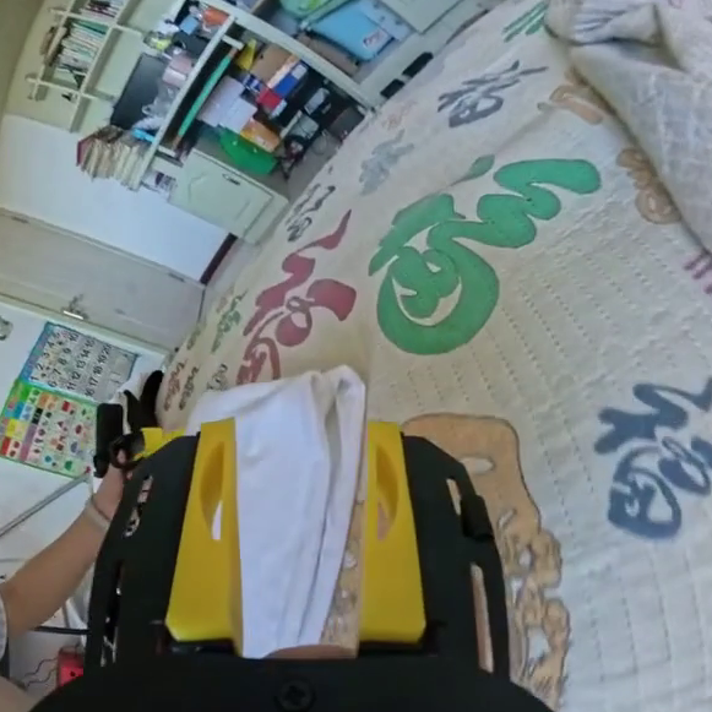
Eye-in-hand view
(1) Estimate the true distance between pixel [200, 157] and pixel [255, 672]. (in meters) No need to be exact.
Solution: 2.42 m
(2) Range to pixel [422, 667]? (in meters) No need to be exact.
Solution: 0.04 m
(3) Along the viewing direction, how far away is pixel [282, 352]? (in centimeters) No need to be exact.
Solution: 38 cm
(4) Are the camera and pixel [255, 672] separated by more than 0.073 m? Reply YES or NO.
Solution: NO
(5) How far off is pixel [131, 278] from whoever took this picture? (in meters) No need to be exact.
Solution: 2.68 m
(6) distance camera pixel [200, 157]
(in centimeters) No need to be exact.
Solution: 186 cm
